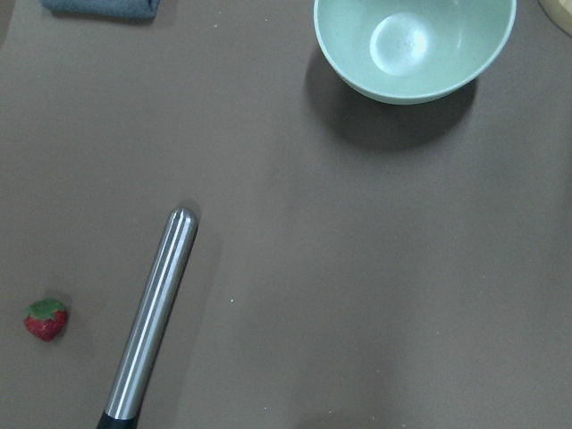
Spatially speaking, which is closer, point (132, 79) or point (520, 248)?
point (520, 248)

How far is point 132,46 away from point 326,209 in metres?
0.24

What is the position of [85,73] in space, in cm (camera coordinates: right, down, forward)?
(-19.0, -13.2, 38.9)

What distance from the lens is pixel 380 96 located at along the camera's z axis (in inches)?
11.07

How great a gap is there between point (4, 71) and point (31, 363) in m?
0.28

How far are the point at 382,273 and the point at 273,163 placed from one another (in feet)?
0.41

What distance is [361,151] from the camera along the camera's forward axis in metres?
0.33

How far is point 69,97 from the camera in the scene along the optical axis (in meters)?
0.39

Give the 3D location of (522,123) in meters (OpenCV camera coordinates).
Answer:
(0.179, -0.068, 0.314)

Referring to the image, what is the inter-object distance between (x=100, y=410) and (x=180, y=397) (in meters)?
0.07

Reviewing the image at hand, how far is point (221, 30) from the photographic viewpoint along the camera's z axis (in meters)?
0.37

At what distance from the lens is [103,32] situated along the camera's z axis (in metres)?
0.39

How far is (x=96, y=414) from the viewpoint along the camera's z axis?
1.146 ft

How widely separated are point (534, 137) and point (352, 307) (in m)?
0.19

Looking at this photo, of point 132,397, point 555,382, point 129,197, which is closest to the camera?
point 555,382

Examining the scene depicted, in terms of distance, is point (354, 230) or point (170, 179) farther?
point (170, 179)

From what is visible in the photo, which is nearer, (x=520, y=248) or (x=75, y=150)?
(x=520, y=248)

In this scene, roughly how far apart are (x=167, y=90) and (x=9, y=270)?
0.726 ft

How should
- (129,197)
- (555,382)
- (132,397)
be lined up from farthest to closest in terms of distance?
(129,197), (132,397), (555,382)

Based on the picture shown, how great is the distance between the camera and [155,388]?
343mm

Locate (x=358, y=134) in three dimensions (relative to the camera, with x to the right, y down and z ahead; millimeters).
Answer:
(58, -64, 336)

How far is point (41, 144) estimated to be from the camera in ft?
1.28

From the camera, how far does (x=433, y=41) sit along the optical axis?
327 millimetres
